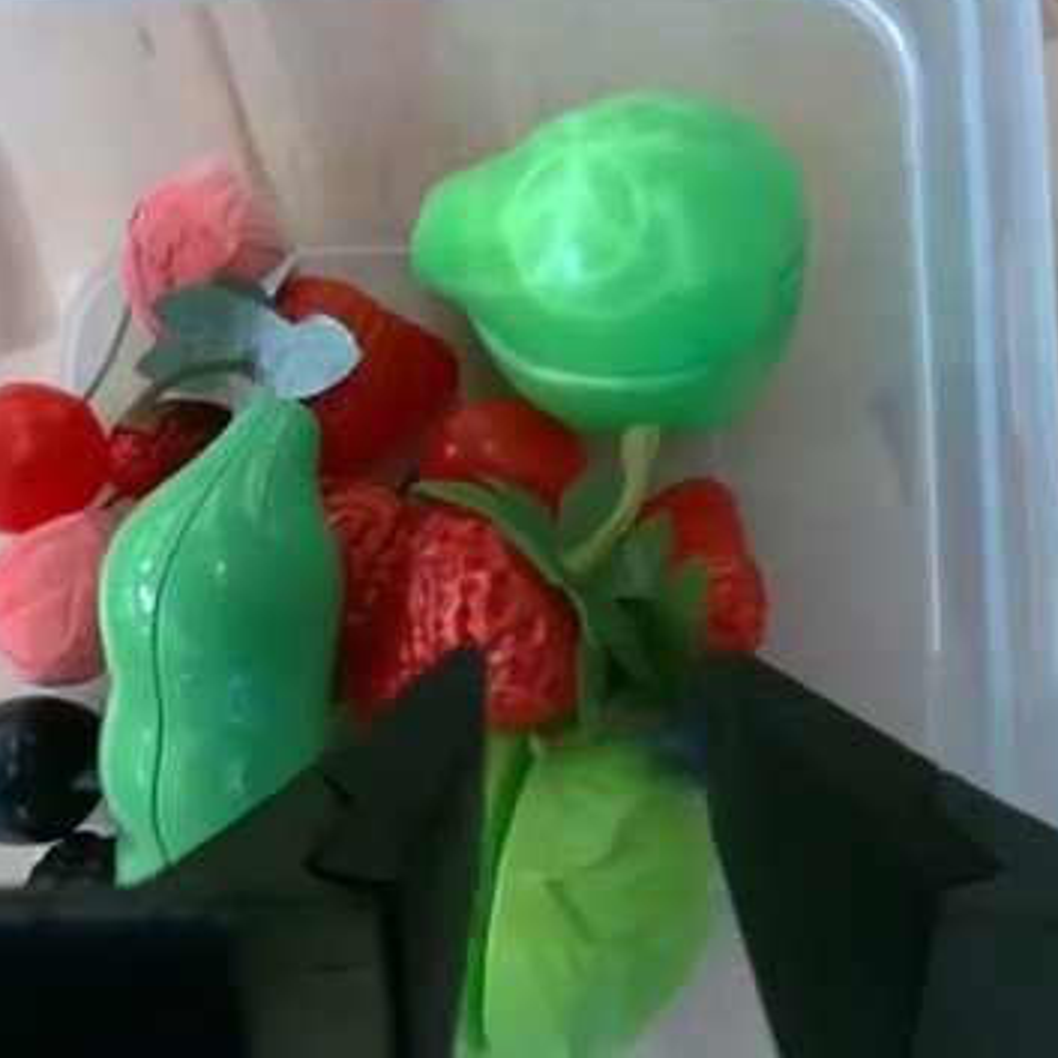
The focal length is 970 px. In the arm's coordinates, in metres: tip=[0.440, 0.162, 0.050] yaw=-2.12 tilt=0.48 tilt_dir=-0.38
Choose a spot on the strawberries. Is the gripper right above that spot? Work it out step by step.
Strawberries: pixel (454, 591)
Where the gripper would land: (613, 691)
Gap right in the picture: about -0.020 m
Gap up in the picture: about 0.014 m
Picture right, in the arm's axes = (cos(yaw), sin(yaw)) = (cos(-2.12), sin(-2.12)) = (-0.522, -0.853)
Picture up, in the arm's axes = (-sin(yaw), cos(yaw)) = (0.853, -0.522)
Move = gap right * picture right + gap up * picture up = -0.020 * (-0.522, -0.853) + 0.014 * (0.853, -0.522) = (0.022, 0.010) m
New position = tip + move = (0.440, 0.162) + (0.022, 0.010) = (0.462, 0.172) m
Length of the move = sqrt(0.022^2 + 0.010^2) = 0.024 m
Lined up (within 0.02 m)? 0.024 >= 0.02, so no
